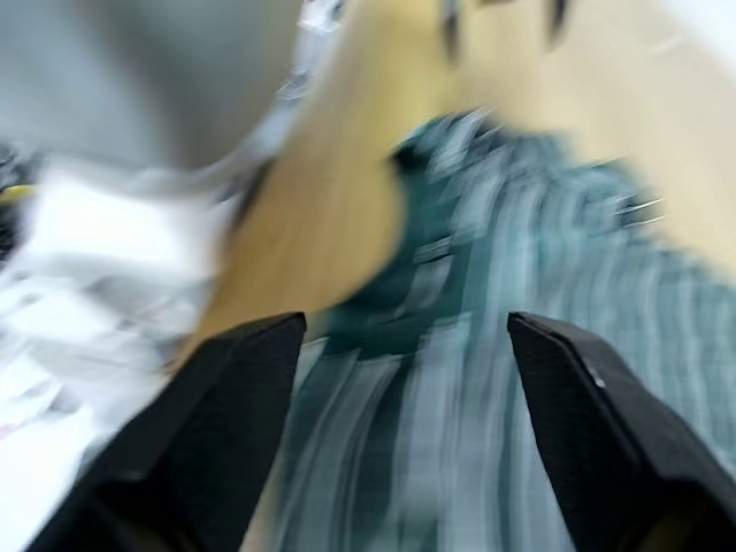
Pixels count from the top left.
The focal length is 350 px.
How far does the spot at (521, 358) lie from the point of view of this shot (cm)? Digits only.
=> 9.2
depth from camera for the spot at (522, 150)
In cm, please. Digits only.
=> 28.1
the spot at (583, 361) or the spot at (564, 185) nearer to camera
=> spot at (583, 361)
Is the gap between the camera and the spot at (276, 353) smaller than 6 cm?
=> no
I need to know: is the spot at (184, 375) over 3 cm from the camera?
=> yes
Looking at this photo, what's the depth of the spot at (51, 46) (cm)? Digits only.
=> 11.5
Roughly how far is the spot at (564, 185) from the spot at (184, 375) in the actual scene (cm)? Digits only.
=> 29.2
